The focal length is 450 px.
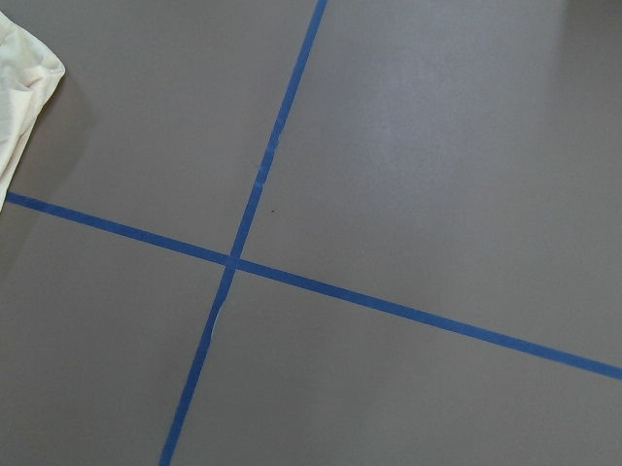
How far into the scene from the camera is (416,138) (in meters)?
0.441

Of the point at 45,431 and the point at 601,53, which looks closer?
the point at 45,431

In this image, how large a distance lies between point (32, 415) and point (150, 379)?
4.14 inches

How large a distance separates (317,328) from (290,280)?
0.050m

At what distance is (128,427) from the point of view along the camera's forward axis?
38.6 cm

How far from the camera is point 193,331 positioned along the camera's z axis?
403 millimetres

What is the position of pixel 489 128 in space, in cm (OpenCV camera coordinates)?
(17.5, -10.2, 44.3)

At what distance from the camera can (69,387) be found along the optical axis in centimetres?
39.3

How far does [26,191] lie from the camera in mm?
432

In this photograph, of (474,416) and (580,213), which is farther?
(580,213)

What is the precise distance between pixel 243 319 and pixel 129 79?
10.67 inches

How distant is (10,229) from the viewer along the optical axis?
0.424 metres

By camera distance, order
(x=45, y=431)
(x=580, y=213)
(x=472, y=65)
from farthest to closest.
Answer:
(x=472, y=65) → (x=580, y=213) → (x=45, y=431)

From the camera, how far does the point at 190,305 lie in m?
0.408

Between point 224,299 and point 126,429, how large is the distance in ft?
0.447

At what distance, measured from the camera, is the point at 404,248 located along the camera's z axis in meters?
0.418

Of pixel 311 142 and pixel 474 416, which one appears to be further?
pixel 311 142

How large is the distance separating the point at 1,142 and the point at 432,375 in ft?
1.451

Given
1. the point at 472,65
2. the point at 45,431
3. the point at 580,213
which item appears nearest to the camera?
the point at 45,431

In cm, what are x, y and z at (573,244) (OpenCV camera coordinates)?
(24.4, 1.2, 41.8)

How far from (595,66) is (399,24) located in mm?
204

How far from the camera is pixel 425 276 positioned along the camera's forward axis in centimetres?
41.2

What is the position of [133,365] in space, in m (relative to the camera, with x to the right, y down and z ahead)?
(-0.158, 0.118, 0.397)
